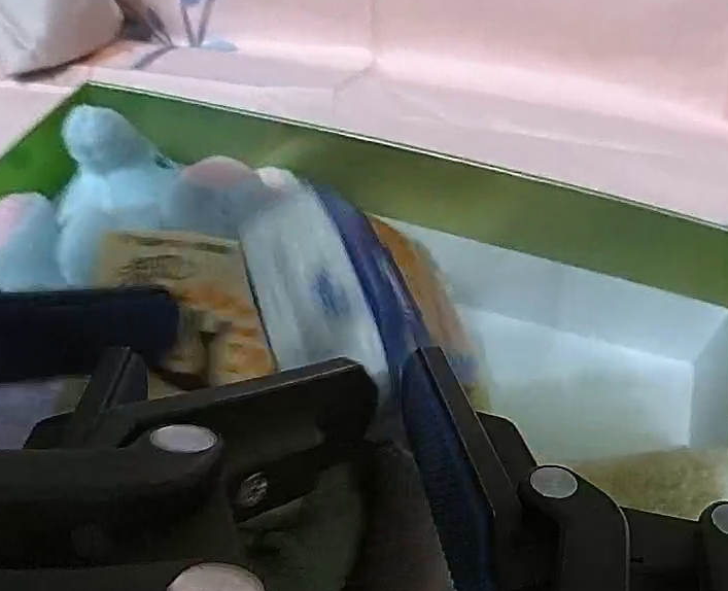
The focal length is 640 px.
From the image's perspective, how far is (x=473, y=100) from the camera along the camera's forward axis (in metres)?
0.362

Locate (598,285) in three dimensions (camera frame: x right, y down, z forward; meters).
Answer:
(0.084, -0.001, 0.218)

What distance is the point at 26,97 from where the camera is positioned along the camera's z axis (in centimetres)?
33.1

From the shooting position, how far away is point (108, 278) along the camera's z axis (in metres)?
0.148

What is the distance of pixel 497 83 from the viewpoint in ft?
1.232

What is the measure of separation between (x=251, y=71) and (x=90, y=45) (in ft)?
0.356

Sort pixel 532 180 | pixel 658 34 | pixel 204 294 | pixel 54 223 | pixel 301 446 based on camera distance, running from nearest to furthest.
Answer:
1. pixel 301 446
2. pixel 204 294
3. pixel 54 223
4. pixel 532 180
5. pixel 658 34

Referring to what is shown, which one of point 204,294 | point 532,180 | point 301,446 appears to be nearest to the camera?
point 301,446

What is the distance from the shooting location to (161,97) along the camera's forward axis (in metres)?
0.222

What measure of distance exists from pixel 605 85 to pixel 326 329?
1.030 ft

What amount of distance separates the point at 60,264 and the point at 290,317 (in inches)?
3.30

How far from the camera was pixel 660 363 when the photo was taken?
0.231 m

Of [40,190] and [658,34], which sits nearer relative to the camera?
[40,190]

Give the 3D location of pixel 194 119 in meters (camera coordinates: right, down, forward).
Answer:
(-0.063, -0.065, 0.224)

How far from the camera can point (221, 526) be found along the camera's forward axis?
2.41 inches

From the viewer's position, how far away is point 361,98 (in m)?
0.339

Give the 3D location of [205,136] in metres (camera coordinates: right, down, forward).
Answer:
(-0.059, -0.059, 0.228)

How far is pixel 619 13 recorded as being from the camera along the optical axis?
1.084ft

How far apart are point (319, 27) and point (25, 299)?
328 mm

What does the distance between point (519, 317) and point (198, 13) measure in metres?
0.314

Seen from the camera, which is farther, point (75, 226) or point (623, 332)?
point (623, 332)

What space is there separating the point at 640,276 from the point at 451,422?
141 millimetres

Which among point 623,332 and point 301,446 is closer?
point 301,446
